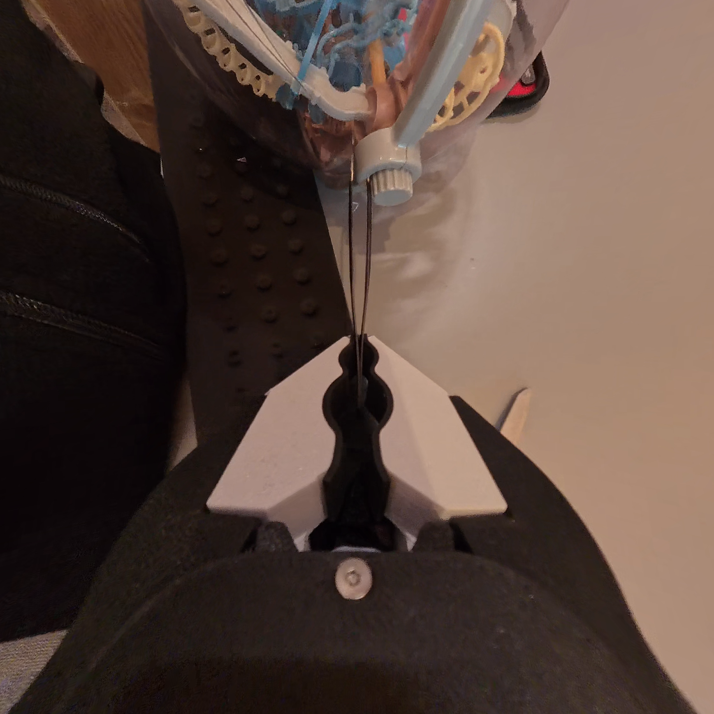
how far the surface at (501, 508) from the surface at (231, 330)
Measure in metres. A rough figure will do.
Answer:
0.17 m.
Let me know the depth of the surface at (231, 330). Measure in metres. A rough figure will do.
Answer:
0.18 m.
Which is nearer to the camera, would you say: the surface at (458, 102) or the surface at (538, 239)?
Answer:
The surface at (458, 102).
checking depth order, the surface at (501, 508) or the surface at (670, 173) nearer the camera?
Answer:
The surface at (501, 508).
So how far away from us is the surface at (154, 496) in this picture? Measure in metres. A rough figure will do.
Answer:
0.06 m.
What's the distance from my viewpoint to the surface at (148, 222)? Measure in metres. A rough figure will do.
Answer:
0.17 m.
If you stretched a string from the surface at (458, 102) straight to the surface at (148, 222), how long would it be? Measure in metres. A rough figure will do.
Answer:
0.16 m.
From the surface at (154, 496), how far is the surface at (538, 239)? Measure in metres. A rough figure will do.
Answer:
0.25 m.
